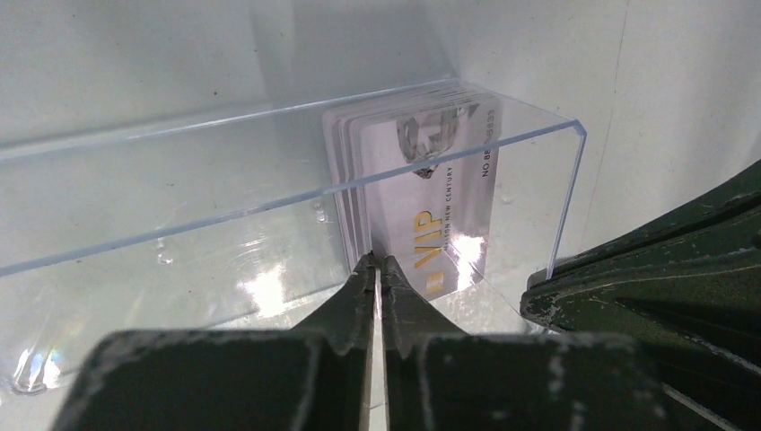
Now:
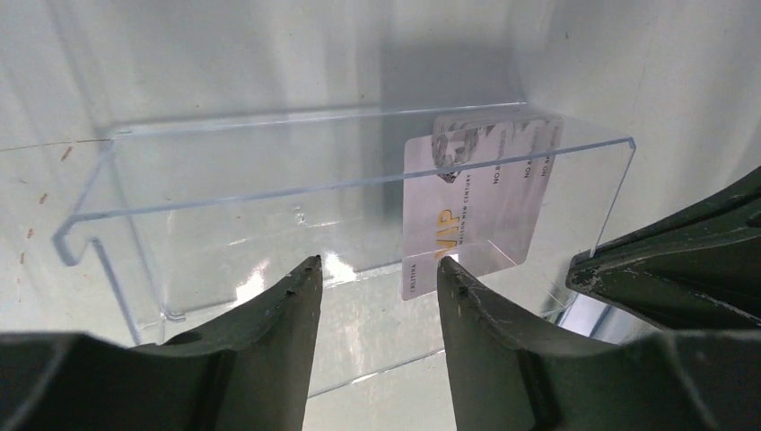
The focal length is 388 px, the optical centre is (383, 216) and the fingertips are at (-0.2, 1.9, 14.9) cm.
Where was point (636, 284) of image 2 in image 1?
[607, 316]
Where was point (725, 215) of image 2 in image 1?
[721, 228]
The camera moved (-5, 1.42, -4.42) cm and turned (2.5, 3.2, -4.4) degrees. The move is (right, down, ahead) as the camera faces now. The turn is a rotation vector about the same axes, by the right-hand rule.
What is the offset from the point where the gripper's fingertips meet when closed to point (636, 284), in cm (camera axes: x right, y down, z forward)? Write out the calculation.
Same point in image 1: (607, 316)
Lens distortion: small
Without the rotation = (607, 316) rotated by (-2.5, -3.2, 4.4) degrees = (573, 347)
Parallax in x = 573 - 636 = -63 px
Pixels from centre = 573 - 383 = 190 px
Depth = (focal length · move right - pixels from centre · move ahead) / parallax = (388 · (-5) - 190 · (-4.42)) / (-63) = (-1940 - (-839.8)) / (-63) = -1100.2 / (-63) = 17.5 cm
Right of the camera ≈ 11.6 cm
Down from the camera ≈ 3.1 cm
From the fingertips = (right, down, depth) - fingertips = (11.6, 3.1, 17.5) - (-0.2, 1.9, 14.9) = (11.8, 1.2, 2.6) cm
Between the fingers? no
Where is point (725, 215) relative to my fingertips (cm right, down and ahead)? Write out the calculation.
Same point in image 1: (721, 228)
Lens distortion: small
Without the rotation = (721, 228) rotated by (-2.5, -3.2, 4.4) degrees = (683, 268)
Parallax in y = 268 - 215 = 53 px
Pixels from centre = 268 - 216 = 52 px
Depth = (focal length · move down - pixels from centre · move ahead) / parallax = (388 · 1.42 - 52 · (-4.42)) / 53 = (550.96 - (-229.84)) / 53 = 780.8 / 53 = 14.7 cm
Right of the camera ≈ 13.2 cm
Down from the camera ≈ 0.0 cm
From the fingertips = (right, down, depth) - fingertips = (13.2, 0.0, 14.7) - (-0.2, 1.9, 14.9) = (13.4, -1.9, -0.2) cm
Between the fingers? no
